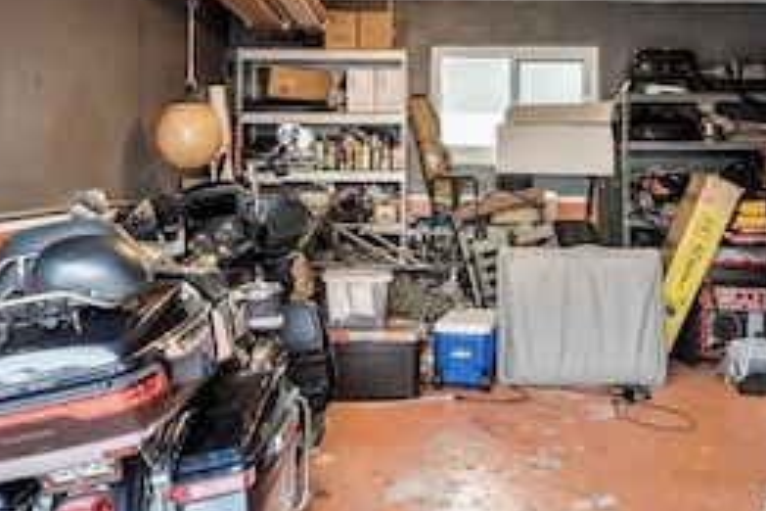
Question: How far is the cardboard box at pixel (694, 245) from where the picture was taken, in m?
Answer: Roughly 4.358 m.

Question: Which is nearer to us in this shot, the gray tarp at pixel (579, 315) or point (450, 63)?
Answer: The gray tarp at pixel (579, 315).

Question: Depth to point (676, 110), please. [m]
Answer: Roughly 5.133 m.

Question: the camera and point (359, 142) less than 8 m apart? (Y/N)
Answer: Y.

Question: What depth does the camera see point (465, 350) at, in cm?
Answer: Roughly 406.3 cm.

